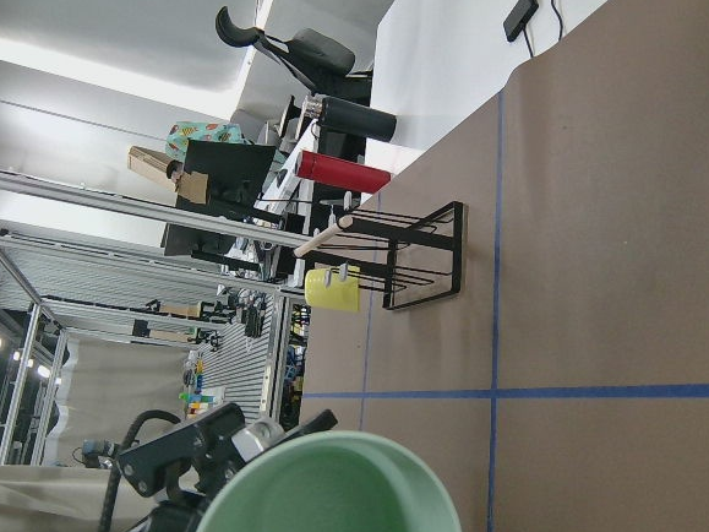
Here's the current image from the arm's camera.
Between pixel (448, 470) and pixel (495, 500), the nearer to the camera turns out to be pixel (495, 500).
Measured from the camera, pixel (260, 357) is 209 centimeters away.
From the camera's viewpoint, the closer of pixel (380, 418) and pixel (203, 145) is pixel (380, 418).
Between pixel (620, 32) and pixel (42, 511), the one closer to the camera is pixel (620, 32).
